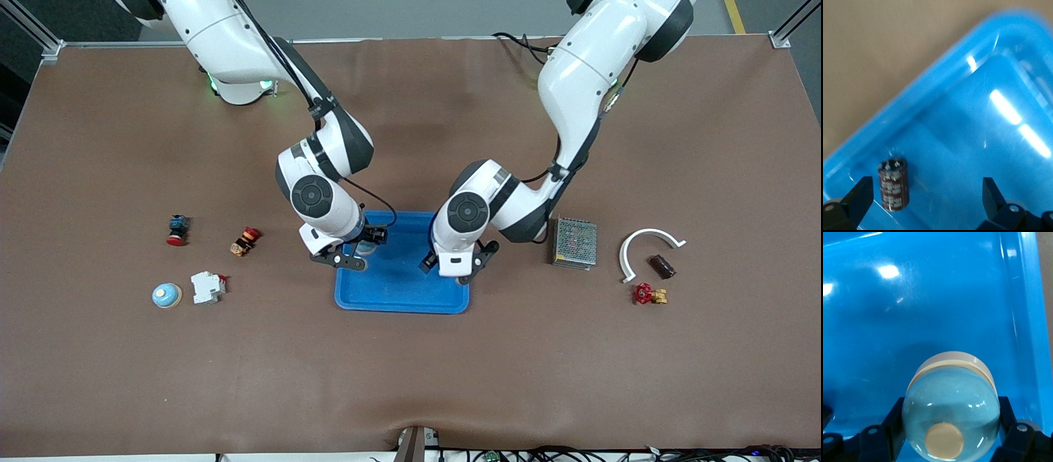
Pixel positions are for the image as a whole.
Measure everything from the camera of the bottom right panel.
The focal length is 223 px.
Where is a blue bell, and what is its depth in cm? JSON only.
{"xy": [953, 412], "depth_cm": 11.4}
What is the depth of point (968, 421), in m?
0.115
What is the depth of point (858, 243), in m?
0.207
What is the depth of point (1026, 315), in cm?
18.5
